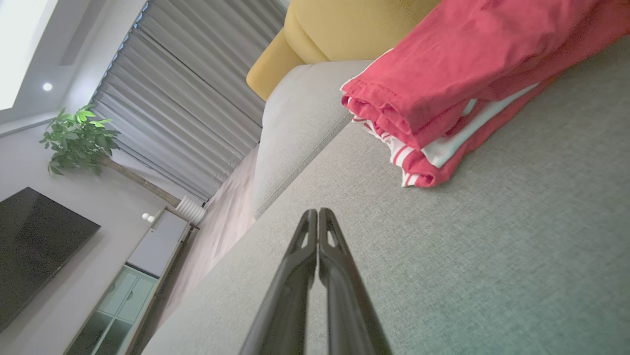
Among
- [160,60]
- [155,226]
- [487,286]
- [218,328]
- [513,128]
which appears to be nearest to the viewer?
[487,286]

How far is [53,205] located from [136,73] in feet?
6.25

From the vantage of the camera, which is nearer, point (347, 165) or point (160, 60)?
point (347, 165)

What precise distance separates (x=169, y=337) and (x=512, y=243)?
53.7 centimetres

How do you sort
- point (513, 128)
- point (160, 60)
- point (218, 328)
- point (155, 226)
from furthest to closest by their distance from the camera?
1. point (160, 60)
2. point (155, 226)
3. point (218, 328)
4. point (513, 128)

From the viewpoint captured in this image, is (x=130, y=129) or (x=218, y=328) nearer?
(x=218, y=328)

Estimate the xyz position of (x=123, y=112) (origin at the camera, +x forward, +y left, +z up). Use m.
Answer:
(3.239, 2.624, 1.155)

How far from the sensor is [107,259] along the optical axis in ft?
7.43

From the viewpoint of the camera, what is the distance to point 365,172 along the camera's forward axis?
26.4 cm

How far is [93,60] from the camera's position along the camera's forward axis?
282.8cm

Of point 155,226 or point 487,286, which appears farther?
point 155,226

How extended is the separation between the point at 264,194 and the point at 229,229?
1525 millimetres

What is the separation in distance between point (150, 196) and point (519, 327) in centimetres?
383.0

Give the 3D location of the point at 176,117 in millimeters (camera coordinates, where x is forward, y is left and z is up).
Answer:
(3371, 1946, 1123)

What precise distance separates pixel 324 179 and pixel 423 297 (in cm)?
20.8

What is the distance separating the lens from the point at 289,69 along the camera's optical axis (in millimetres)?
2498

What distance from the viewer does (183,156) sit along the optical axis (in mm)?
3634

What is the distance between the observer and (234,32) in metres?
3.01

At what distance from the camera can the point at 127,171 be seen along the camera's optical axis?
3006 millimetres

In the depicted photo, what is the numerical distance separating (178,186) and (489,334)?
4.35m

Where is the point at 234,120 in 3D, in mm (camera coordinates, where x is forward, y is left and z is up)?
(3497, 1171, 1114)

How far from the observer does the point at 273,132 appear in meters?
0.92

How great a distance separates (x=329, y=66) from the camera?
0.97m
